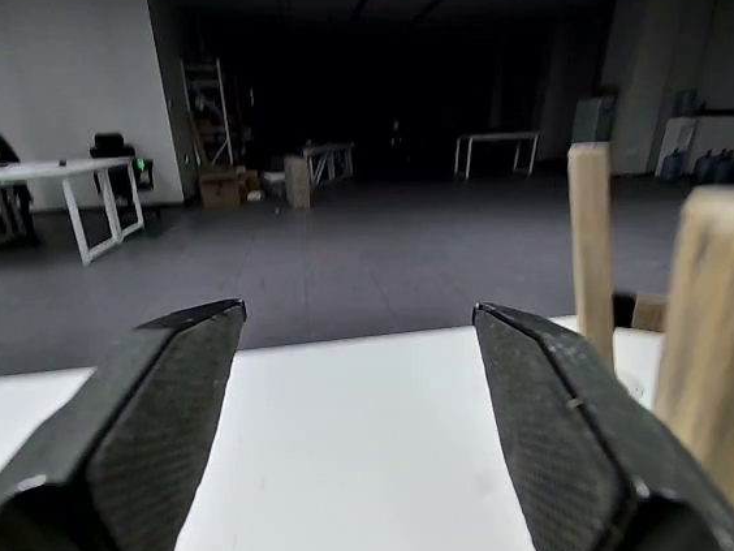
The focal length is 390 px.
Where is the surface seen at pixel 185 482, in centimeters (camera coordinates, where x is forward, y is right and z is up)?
(7.0, -3.3, -3.7)

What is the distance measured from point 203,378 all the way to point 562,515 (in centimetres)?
6.7

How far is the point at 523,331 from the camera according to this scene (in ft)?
0.244

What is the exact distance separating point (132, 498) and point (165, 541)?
1.4cm

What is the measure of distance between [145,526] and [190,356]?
2.8 centimetres

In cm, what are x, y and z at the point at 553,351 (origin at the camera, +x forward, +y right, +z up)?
(6.7, 3.2, -1.3)

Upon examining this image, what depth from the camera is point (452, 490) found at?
0.937 feet

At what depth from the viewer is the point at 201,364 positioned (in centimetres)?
7.8

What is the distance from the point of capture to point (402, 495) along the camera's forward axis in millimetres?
282

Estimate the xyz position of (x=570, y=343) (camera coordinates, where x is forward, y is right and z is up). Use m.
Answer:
(0.068, 0.036, -0.012)

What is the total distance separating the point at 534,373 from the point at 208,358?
0.210 ft

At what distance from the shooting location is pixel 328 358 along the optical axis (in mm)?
450

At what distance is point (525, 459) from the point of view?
7.0cm

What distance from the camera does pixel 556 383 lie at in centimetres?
6.2

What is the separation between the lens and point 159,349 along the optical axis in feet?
0.220

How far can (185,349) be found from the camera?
2.86 inches

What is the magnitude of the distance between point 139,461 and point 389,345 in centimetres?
42.3
